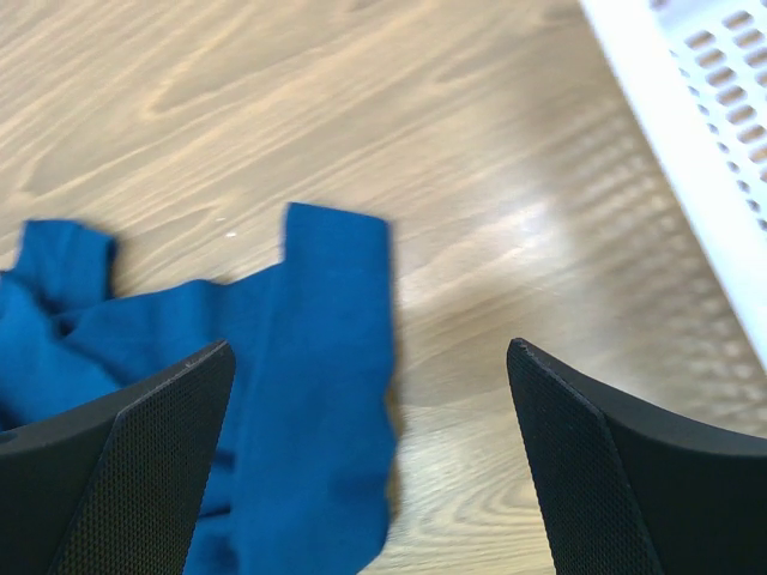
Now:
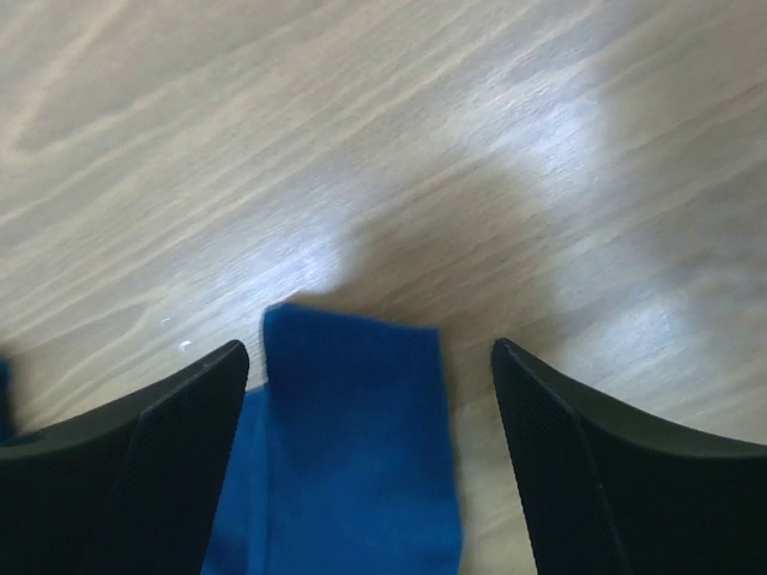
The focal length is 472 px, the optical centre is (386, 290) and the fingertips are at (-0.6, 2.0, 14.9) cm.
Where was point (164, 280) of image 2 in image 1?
[224, 193]
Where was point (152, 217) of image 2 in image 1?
[224, 153]
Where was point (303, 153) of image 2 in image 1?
[320, 118]
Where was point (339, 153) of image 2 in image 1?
[339, 119]
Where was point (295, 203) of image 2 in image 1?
[311, 147]
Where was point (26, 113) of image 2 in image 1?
[160, 91]
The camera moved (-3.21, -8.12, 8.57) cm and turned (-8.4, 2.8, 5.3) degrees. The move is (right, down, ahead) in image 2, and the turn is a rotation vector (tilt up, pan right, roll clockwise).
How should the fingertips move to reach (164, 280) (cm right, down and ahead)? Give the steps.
Same point in image 1: (224, 193)
Lens distortion: small
Corrected for the turn = (224, 193) rotated by (8.4, -2.8, -5.3) degrees = (178, 133)
Parallax in y = 133 - 280 = -147 px
Pixels from centre = 133 - 290 = -157 px
Depth = (focal length · move down - pixels from centre · move ahead) / parallax = (472 · (-8.12) - (-157) · 8.57) / (-147) = (-3832.64 - (-1345.49)) / (-147) = -2487.15 / (-147) = 16.9 cm
Right of the camera = (x - centre x) · depth / focal length = (164 - 386) · 16.9 / 472 = -7.9 cm
Down from the camera = (y - centre y) · depth / focal length = (280 - 290) · 16.9 / 472 = -0.4 cm
From the fingertips = (right, down, depth) - fingertips = (-7.9, -0.4, 16.9) - (-0.6, 2.0, 14.9) = (-7.3, -2.4, 2.0) cm
Would the fingertips close on that exact spot? no
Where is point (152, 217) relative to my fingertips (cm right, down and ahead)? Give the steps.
Same point in image 1: (224, 153)
Lens distortion: small
Corrected for the turn = (224, 153) rotated by (8.4, -2.8, -5.3) degrees = (172, 89)
Parallax in y = 89 - 217 = -128 px
Pixels from centre = 89 - 290 = -201 px
Depth = (focal length · move down - pixels from centre · move ahead) / parallax = (472 · (-8.12) - (-201) · 8.57) / (-128) = (-3832.64 - (-1722.57)) / (-128) = -2110.07 / (-128) = 16.5 cm
Right of the camera = (x - centre x) · depth / focal length = (152 - 386) · 16.5 / 472 = -8.2 cm
Down from the camera = (y - centre y) · depth / focal length = (217 - 290) · 16.5 / 472 = -2.6 cm
From the fingertips = (right, down, depth) - fingertips = (-8.2, -2.6, 16.5) - (-0.6, 2.0, 14.9) = (-7.6, -4.6, 1.6) cm
Would the fingertips close on that exact spot? no
